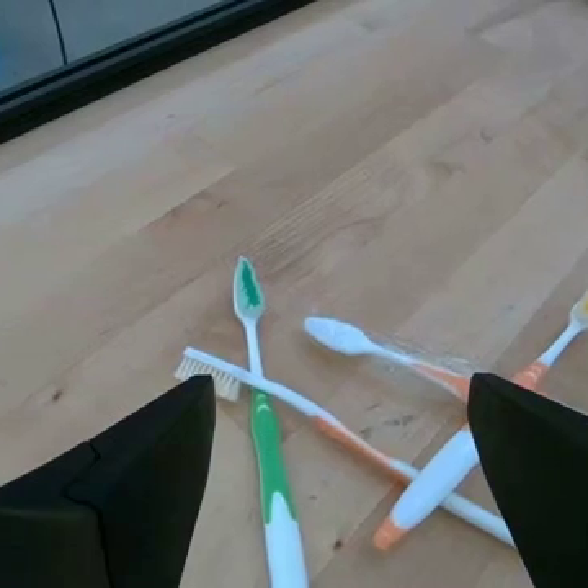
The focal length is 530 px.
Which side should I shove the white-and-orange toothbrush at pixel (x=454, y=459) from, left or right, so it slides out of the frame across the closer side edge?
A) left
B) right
A)
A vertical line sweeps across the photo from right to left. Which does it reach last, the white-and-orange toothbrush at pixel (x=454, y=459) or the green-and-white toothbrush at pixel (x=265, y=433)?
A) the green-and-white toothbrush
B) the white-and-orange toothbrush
A)
